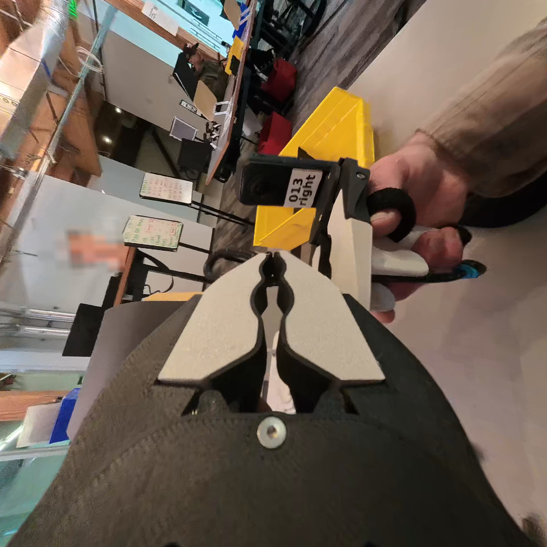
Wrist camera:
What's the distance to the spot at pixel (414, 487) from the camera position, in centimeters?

Approx. 4.2 centimeters.

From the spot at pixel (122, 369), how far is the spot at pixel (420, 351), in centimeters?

Approx. 32.5 centimeters.

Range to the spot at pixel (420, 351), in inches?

Approx. 11.3 inches.

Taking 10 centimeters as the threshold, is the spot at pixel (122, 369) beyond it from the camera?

No.

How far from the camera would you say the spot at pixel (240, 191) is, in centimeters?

Approx. 20.8 centimeters.

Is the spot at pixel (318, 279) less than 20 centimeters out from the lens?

Yes.

